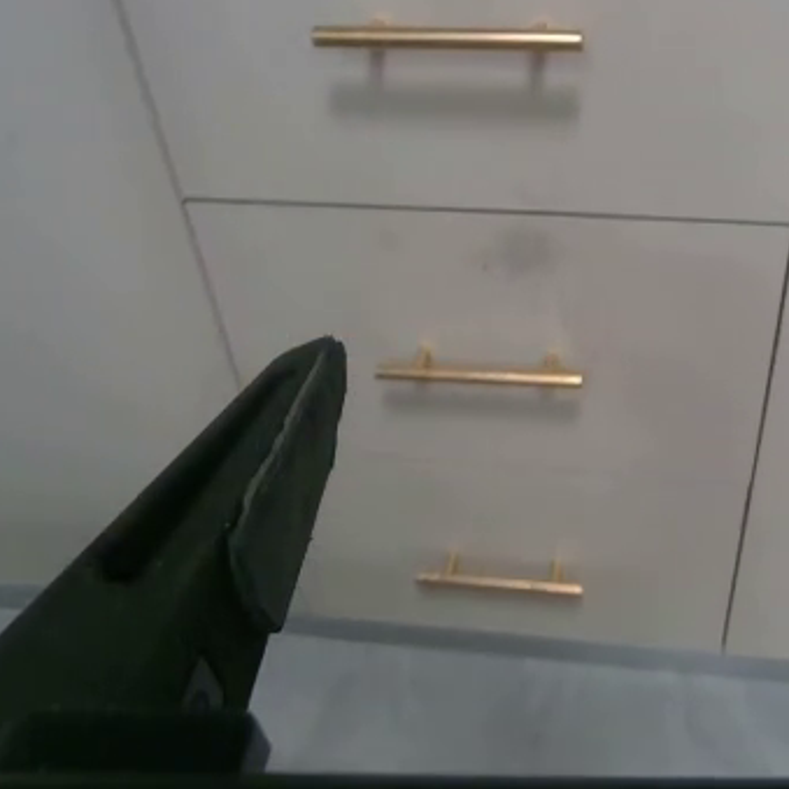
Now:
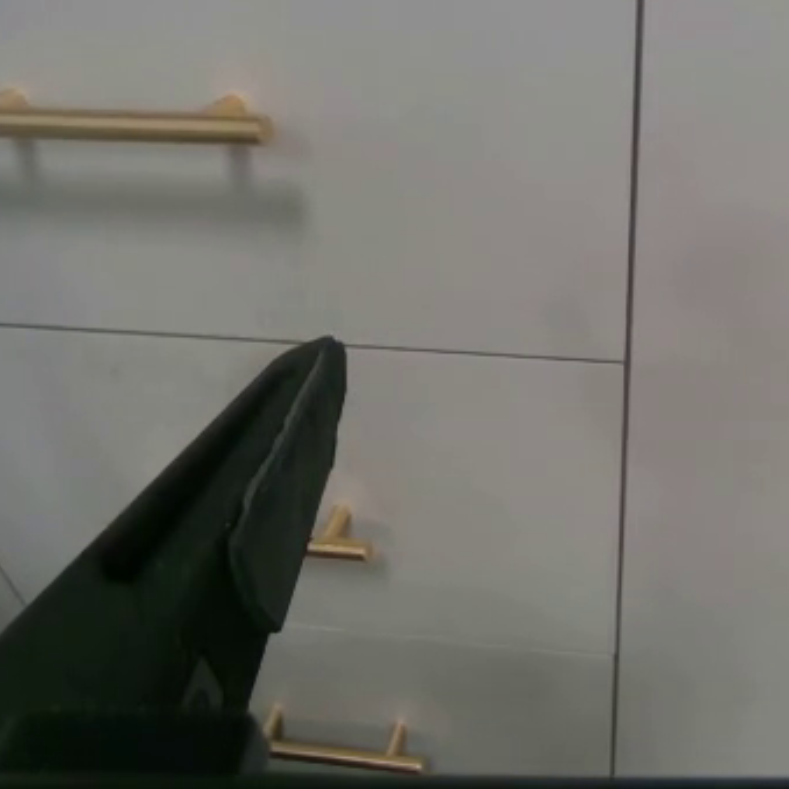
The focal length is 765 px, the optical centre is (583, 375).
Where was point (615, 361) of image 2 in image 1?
[786, 225]
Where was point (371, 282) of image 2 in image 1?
[612, 162]
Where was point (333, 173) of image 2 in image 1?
[603, 77]
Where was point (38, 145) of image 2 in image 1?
[387, 56]
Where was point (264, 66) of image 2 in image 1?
out of view
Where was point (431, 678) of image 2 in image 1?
[586, 521]
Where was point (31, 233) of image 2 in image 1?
[366, 129]
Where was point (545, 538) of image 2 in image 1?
[704, 379]
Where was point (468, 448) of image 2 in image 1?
[658, 299]
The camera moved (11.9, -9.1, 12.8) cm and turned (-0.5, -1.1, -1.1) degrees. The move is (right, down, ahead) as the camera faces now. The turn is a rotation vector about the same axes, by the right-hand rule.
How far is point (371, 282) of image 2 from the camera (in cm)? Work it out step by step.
In image 1: (612, 162)
Lens distortion: small
Corrected for the turn = (612, 162) rotated by (0.5, 1.1, 1.1) degrees = (631, 155)
Shift in x = 631 − 371 = 260 px
Pixels from centre = 631 − 583 = 48 px
Depth = (focal length × move right − pixels from centre × move ahead) ÷ shift = (765 × 11.9 − 48 × 12.8) ÷ 260 = (9103.5 − 614.4) ÷ 260 = 8489.1 ÷ 260 = 32.7 cm
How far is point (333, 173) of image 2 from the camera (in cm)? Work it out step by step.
In image 1: (603, 77)
Lens distortion: small
Corrected for the turn = (603, 77) rotated by (0.5, 1.1, 1.1) degrees = (624, 70)
Shift in x = 624 − 333 = 291 px
Pixels from centre = 624 − 583 = 41 px
Depth = (focal length × move right − pixels from centre × move ahead) ÷ shift = (765 × 11.9 − 41 × 12.8) ÷ 291 = (9103.5 − 524.8) ÷ 291 = 8578.7 ÷ 291 = 29.5 cm
